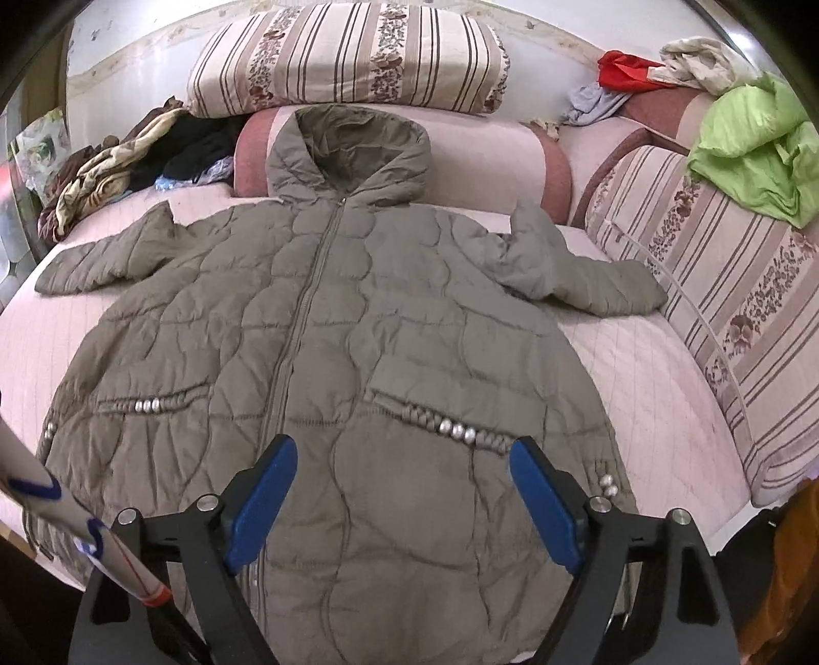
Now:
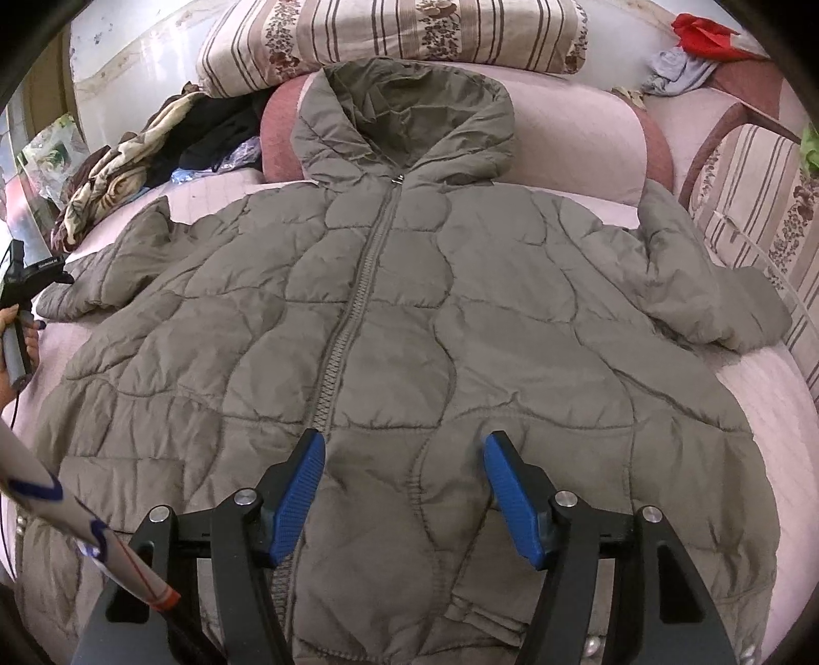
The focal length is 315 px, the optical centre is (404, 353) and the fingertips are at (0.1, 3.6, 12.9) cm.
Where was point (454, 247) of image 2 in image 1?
[375, 247]
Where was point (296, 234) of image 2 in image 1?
[274, 236]
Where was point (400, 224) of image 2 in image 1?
[341, 232]
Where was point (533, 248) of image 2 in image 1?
[428, 248]
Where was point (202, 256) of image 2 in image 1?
[207, 247]
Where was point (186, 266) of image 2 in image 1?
[195, 253]
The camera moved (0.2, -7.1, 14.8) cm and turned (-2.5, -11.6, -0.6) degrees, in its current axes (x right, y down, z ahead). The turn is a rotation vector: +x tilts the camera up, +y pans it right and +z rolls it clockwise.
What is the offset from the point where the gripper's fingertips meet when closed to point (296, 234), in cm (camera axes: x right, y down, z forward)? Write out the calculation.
Match in image 1: (274, 236)
Lens distortion: too large to triangulate
Estimated depth ≈ 26.4 cm
Right of the camera ≈ -10.0 cm
Down from the camera ≈ -11.0 cm
Offset = (right, down, depth) − fingertips = (-10.0, -11.0, 26.4) − (0.1, 3.6, 12.9) = (-10.1, -14.6, 13.5) cm
If I closed now, would that point be between the fingertips? no
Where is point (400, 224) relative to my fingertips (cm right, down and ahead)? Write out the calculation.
Match in image 1: (341, 232)
Lens distortion: small
Corrected for the turn = (341, 232) rotated by (2.5, 11.6, 0.6) degrees = (406, 218)
Shift in x = 406 − 400 = 6 px, too small to triangulate
Estimated depth ≈ 27.4 cm
Right of the camera ≈ -0.4 cm
Down from the camera ≈ -11.9 cm
Offset = (right, down, depth) − fingertips = (-0.4, -11.9, 27.4) − (0.1, 3.6, 12.9) = (-0.5, -15.5, 14.5) cm
If I closed now, would that point be between the fingertips? no
